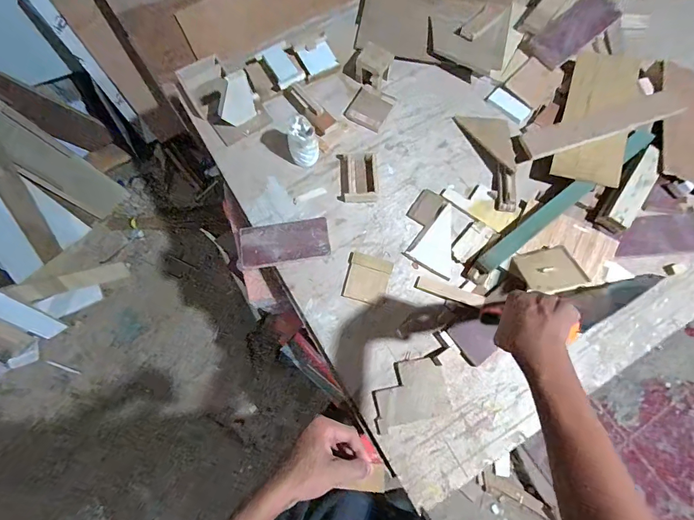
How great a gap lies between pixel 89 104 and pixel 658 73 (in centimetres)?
192.9

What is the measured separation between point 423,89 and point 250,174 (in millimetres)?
487

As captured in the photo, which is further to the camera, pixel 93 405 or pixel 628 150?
pixel 93 405

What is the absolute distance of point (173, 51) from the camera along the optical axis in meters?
1.288

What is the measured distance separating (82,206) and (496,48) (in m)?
1.880

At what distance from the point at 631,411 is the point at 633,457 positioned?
0.473 ft

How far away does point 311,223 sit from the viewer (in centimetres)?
82.4

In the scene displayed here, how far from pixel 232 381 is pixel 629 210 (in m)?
1.430

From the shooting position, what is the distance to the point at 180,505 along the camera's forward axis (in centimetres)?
138.2

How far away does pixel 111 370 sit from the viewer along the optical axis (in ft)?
5.065

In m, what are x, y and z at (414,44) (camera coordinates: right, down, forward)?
(0.174, -0.555, 0.953)

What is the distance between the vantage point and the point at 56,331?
158.6 cm

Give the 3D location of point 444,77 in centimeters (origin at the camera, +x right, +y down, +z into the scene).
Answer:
(24.9, -46.7, 94.3)

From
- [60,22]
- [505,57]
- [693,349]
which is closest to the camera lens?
[505,57]

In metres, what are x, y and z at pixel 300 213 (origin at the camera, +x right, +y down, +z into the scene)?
(-0.107, -0.107, 0.847)

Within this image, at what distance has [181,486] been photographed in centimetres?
141.9

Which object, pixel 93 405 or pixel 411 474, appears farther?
pixel 93 405

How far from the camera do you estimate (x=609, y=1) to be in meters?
1.039

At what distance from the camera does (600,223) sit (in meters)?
0.824

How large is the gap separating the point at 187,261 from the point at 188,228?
161 millimetres

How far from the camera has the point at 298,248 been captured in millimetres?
808

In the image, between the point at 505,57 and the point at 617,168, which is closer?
the point at 617,168

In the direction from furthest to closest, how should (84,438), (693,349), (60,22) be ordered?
(84,438) > (693,349) > (60,22)
